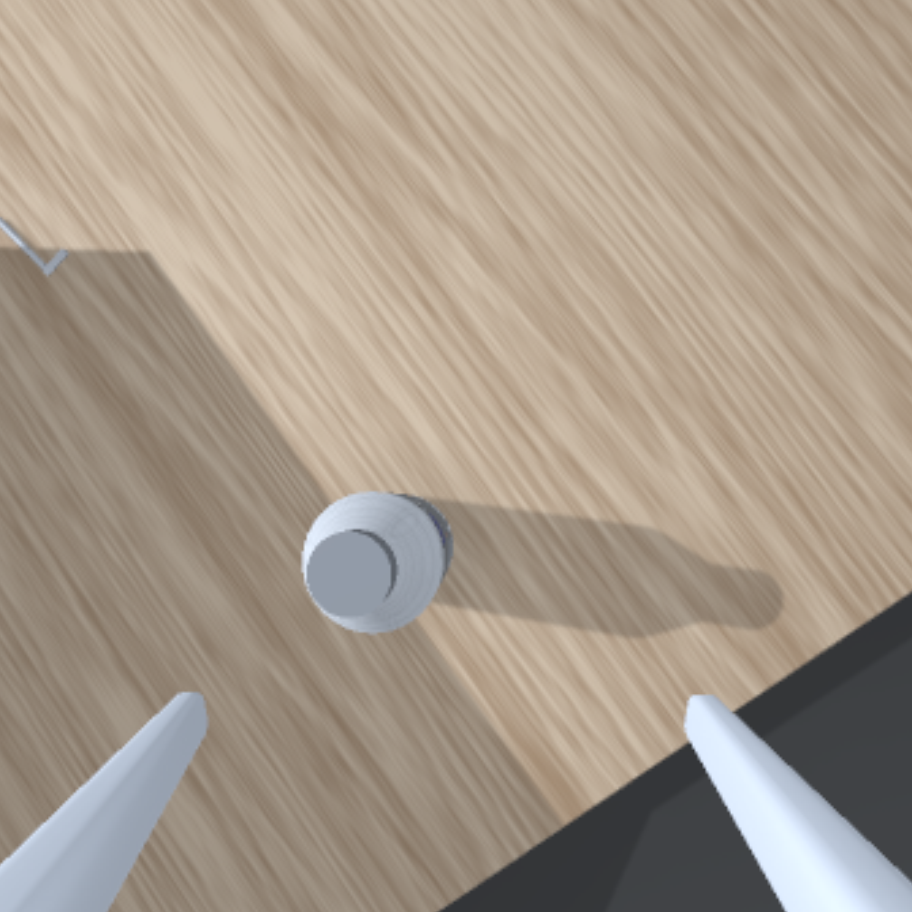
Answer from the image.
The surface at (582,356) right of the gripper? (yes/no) yes
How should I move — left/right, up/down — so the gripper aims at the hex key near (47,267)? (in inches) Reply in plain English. Lining the jaws up with the hex key near (47,267) requires a translation of 9.5 inches to the left and 3.8 inches up.
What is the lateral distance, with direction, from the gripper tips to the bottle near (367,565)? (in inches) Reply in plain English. Compared with the fingertips, the bottle near (367,565) sits off to the side by 1.0 inches to the left.
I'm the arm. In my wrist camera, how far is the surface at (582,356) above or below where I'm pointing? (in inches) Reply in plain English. To bring the jaws onto the surface at (582,356) vertically in the wrist view, the gripper should travel 1.9 inches up.
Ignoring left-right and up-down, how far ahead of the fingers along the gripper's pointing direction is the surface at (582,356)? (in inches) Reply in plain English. Measured along the approach axis, the fingertips are short of the surface at (582,356) by 9.0 inches.
